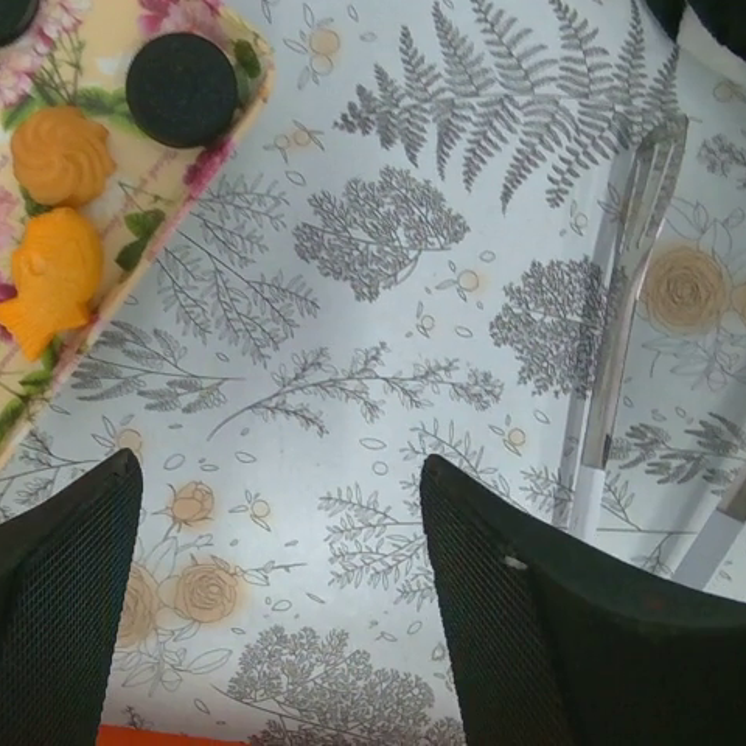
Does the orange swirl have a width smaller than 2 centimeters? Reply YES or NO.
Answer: NO
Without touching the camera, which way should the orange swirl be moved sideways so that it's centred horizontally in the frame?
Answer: Right
